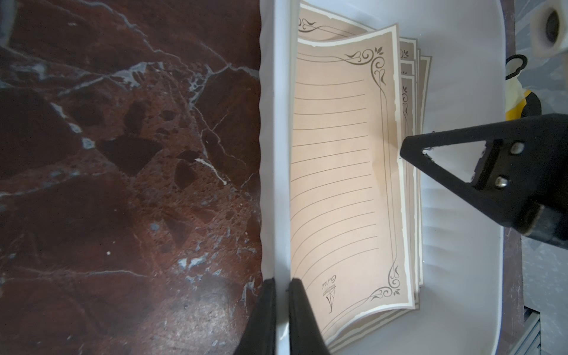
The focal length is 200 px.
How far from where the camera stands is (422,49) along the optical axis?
0.719ft

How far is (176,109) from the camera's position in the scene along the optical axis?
0.134m

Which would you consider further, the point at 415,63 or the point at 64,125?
the point at 415,63

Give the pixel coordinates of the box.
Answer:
(275, 153)

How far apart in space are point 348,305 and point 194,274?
14.6 cm

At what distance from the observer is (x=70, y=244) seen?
0.112 metres

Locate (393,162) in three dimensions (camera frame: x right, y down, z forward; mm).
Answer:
(116, -13, 208)

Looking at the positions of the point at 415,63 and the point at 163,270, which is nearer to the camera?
the point at 163,270

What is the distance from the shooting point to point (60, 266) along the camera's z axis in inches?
4.36

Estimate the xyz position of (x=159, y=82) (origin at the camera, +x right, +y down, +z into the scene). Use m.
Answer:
(-0.081, -0.058, 0.130)

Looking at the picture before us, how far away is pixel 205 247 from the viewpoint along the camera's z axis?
0.144 m

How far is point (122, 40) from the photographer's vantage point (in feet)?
0.397

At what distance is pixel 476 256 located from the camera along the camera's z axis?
0.660 ft

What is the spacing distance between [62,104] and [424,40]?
12.28 inches

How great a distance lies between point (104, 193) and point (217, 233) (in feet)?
0.235

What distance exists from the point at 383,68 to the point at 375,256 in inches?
6.93

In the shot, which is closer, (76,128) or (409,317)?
(76,128)

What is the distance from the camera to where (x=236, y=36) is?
0.151 m
